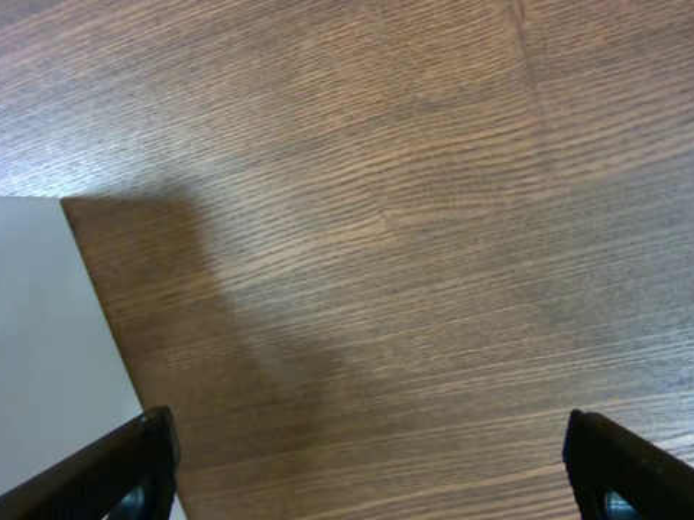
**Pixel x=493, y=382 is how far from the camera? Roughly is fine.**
~21 centimetres

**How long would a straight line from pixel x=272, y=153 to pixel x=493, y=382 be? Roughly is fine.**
~15 centimetres

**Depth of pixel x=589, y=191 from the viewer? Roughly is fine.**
~19 centimetres

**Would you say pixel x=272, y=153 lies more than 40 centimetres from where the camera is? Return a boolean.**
false

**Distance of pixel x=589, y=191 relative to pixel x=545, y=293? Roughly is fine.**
~5 centimetres

